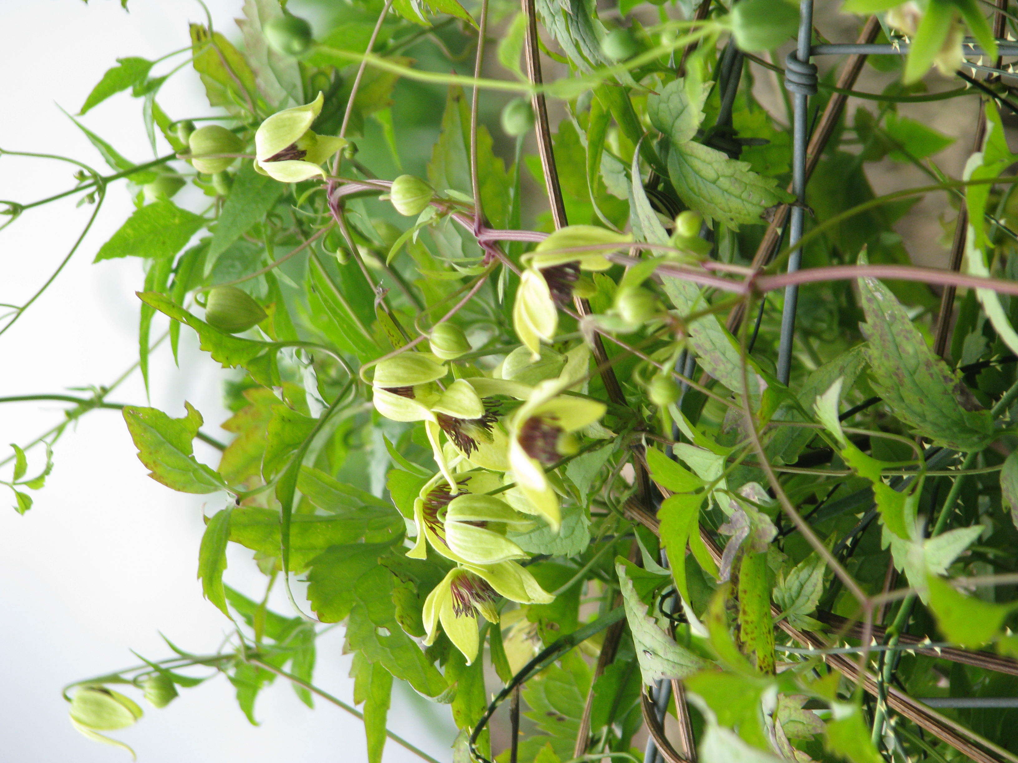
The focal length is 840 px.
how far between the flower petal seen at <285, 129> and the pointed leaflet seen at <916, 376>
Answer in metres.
~0.184 metres.
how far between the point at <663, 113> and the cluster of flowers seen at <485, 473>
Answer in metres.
~0.119 metres.
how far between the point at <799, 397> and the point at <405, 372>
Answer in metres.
~0.114 metres.
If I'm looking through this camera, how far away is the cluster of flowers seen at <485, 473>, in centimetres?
~25.7 centimetres.
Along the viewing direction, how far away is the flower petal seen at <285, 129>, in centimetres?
~24.0 centimetres.
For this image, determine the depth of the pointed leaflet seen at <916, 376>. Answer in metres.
~0.215 metres.
